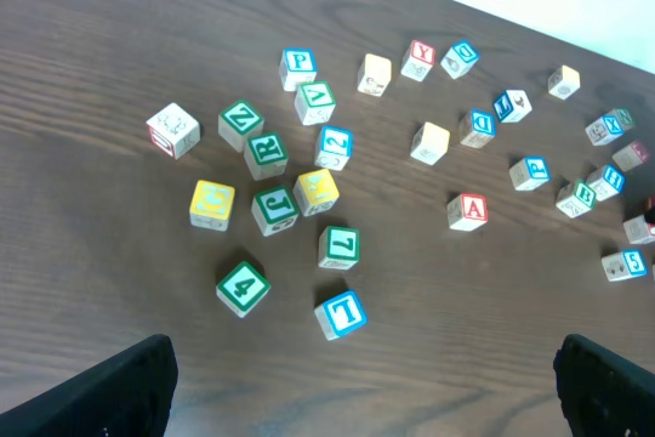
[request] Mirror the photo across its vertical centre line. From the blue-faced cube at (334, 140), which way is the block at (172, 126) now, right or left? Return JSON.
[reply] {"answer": "right"}
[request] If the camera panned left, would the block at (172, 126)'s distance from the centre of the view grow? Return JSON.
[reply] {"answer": "no"}
